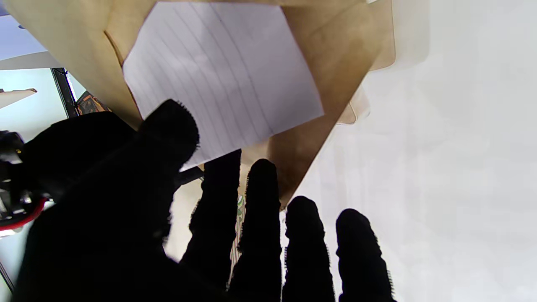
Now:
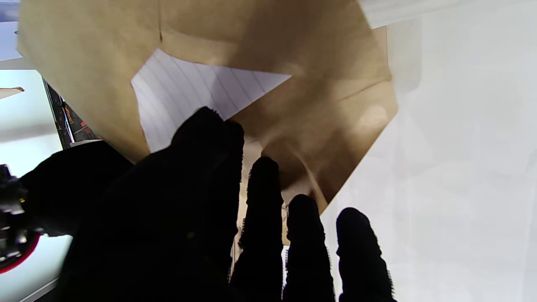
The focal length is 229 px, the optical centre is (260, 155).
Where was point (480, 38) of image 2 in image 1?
out of view
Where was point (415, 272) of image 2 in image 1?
[429, 251]
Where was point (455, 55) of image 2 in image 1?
[466, 21]
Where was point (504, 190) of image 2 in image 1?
[522, 161]
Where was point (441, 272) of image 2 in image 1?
[456, 250]
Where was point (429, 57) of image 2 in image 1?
[439, 25]
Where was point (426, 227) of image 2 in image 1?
[439, 204]
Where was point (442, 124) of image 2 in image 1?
[454, 96]
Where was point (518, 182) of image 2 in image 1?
out of view
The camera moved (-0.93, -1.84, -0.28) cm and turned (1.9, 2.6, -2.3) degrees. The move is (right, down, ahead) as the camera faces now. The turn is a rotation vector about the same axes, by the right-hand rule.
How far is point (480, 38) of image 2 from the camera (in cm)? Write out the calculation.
Same point in image 1: out of view, so can't triangulate
Depth ≈ 33.1 cm
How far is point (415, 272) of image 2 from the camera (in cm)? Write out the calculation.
Same point in image 1: (429, 251)
Lens distortion: small
Corrected for the turn = (429, 251) rotated by (-1.9, -2.6, 2.3) degrees = (412, 263)
Parallax in y = 263 - 272 = -9 px, too small to triangulate
Depth ≈ 44.8 cm
